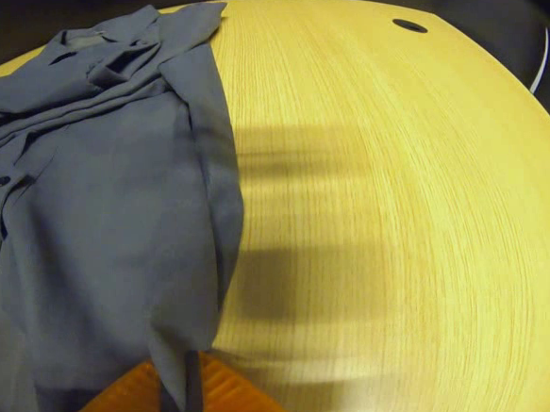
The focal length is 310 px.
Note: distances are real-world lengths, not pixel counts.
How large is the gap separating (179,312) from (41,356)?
80mm

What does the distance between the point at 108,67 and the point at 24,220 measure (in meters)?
0.170

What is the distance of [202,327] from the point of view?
12.6 centimetres

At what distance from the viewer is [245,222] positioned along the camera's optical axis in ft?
0.558

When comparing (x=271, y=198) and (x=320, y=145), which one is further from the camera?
(x=320, y=145)

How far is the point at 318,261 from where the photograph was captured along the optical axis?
156 mm

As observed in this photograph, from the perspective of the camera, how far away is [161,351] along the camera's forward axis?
4.27 inches

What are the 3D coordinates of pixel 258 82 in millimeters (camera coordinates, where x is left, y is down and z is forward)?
(7, -124, 251)

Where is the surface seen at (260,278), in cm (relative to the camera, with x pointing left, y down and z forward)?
(0.6, 4.2, 15.0)

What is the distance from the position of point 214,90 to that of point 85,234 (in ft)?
0.529

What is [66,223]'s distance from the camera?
151 mm

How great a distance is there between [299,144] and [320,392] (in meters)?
0.168

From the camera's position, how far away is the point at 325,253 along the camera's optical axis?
0.521 feet

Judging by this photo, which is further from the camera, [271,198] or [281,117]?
[281,117]

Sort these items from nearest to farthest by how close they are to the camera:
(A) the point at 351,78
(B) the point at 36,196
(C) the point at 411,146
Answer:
(B) the point at 36,196 → (C) the point at 411,146 → (A) the point at 351,78

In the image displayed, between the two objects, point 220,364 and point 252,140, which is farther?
point 252,140

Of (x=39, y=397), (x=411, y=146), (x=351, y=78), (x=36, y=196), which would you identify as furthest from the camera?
(x=351, y=78)

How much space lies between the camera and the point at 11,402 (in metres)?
0.087

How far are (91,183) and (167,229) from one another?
0.250 ft

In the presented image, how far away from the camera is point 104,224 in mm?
155

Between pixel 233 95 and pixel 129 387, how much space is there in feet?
0.794

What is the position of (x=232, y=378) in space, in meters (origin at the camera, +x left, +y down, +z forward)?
(0.012, 0.076, 0.101)

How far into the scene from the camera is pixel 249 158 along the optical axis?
0.198 m
